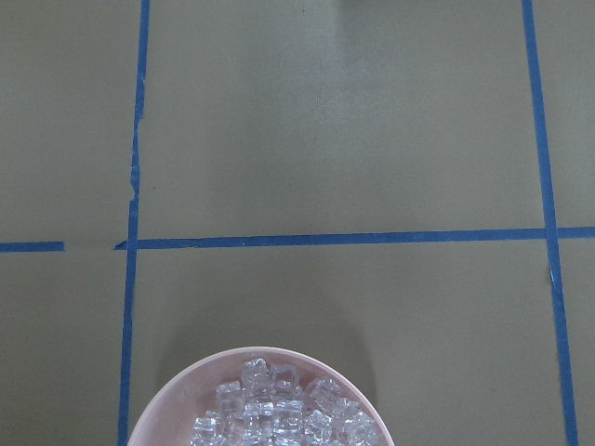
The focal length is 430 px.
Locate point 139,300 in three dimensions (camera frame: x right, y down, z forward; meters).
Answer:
(-0.157, 0.078, 0.426)

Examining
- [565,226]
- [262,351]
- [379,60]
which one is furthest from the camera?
[379,60]

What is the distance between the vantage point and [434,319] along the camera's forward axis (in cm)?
39.9

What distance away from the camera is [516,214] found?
407 mm

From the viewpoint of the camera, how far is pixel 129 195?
0.443m

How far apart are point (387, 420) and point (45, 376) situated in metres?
0.333

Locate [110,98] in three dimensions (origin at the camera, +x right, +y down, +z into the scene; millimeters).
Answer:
(-202, -133, 461)

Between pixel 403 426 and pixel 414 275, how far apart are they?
13.6cm

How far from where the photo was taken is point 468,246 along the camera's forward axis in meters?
0.407

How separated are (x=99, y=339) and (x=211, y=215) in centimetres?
16.5

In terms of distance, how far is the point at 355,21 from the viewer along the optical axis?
0.451 metres

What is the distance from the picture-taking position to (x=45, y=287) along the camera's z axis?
437 mm

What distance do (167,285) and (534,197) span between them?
14.33 inches

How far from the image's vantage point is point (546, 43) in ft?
1.410

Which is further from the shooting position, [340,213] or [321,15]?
[321,15]

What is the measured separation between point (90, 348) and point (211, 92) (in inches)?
11.28

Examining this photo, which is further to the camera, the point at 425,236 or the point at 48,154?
the point at 48,154

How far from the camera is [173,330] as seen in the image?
419mm

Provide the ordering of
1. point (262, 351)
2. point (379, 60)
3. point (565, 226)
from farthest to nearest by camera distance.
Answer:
point (379, 60)
point (565, 226)
point (262, 351)

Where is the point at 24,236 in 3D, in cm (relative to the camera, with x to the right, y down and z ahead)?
(-28.5, 1.5, 44.7)

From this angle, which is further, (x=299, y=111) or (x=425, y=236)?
(x=299, y=111)

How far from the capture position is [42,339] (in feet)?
1.407

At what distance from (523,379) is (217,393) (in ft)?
0.897
